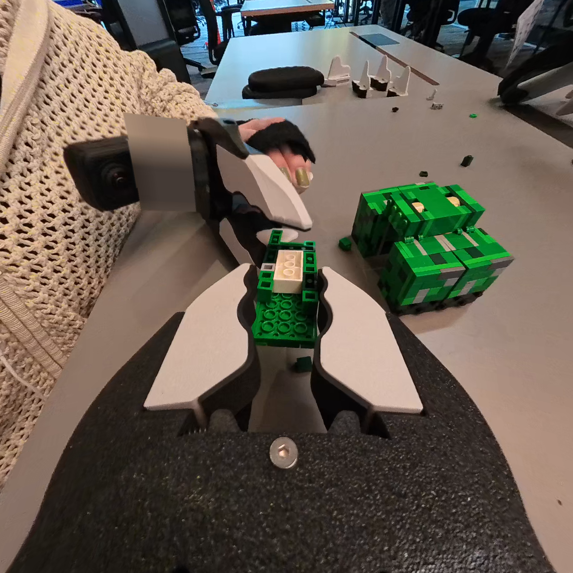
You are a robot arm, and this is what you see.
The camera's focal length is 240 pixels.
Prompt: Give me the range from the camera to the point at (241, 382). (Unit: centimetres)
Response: around 6.9 centimetres

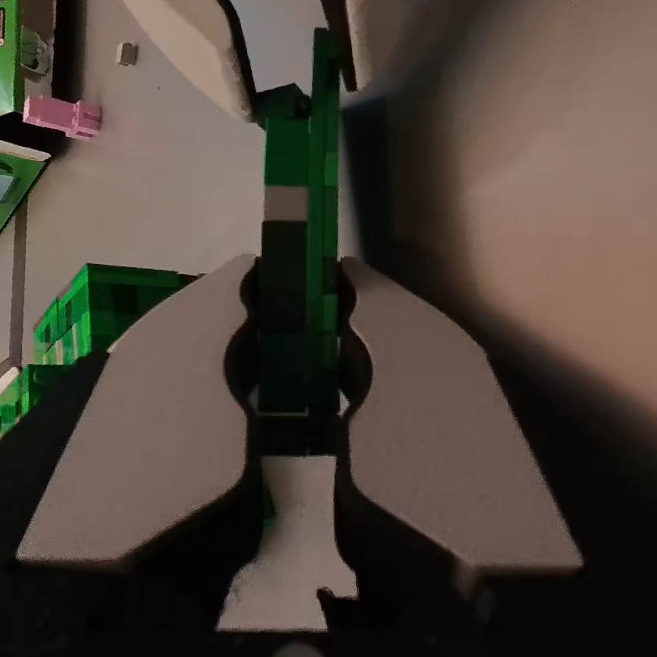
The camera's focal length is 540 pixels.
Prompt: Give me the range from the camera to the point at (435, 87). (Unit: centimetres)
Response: around 13.0 centimetres

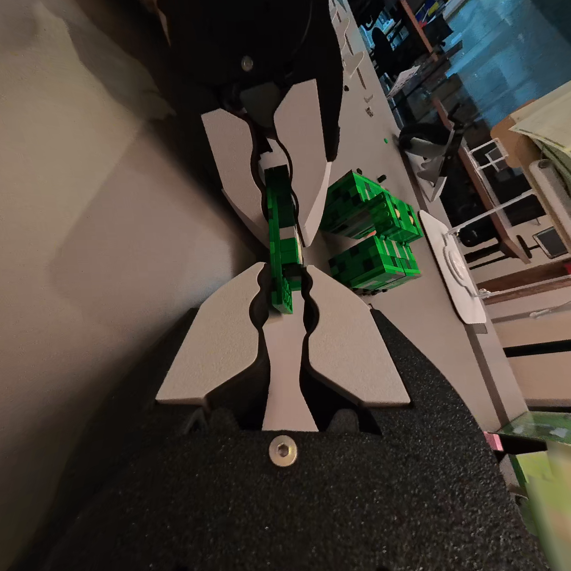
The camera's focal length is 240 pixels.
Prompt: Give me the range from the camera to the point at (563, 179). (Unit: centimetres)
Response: around 34.0 centimetres

